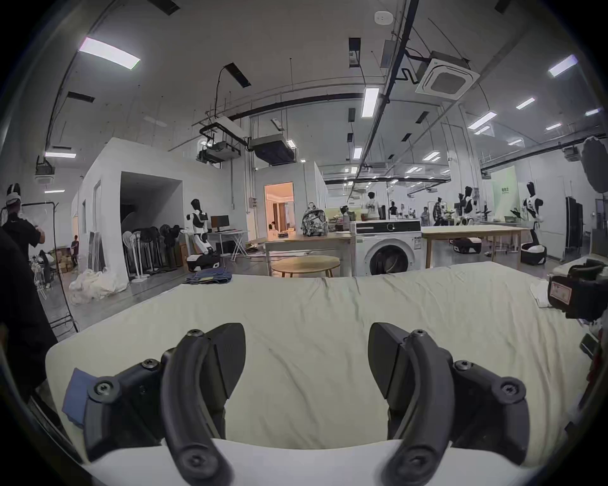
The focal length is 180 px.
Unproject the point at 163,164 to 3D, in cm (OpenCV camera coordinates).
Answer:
(-362.0, -204.0, 342.9)

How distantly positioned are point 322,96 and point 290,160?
125.51 inches

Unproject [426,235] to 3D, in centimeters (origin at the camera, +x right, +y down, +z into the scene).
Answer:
(105.7, -6.6, 132.9)

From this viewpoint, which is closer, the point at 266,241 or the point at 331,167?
the point at 266,241

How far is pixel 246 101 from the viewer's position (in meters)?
3.991

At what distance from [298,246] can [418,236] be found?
3.463 ft

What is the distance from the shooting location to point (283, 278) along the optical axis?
0.985 m

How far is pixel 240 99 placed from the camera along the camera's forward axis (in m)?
3.979

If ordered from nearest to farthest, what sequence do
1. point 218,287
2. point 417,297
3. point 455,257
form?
point 417,297 < point 218,287 < point 455,257

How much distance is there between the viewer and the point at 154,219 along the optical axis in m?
4.380

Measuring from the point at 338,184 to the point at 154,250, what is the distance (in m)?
7.577

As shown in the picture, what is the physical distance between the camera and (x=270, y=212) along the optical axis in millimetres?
7139

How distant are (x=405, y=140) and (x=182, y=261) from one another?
10.551 metres

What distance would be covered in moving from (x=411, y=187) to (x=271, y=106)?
6.570 m

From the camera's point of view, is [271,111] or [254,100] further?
[271,111]

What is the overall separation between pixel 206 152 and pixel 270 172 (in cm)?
252.0

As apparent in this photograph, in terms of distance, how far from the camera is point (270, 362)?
0.350m

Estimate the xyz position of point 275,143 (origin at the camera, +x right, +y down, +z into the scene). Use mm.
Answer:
(-844, -2985, 4833)

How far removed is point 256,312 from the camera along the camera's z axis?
59.2 centimetres

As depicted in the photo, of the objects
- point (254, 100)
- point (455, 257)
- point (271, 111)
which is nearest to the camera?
point (455, 257)

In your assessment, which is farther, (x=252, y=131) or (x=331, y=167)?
(x=331, y=167)

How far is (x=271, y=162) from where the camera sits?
597.0 cm

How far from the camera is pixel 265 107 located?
3.422 metres
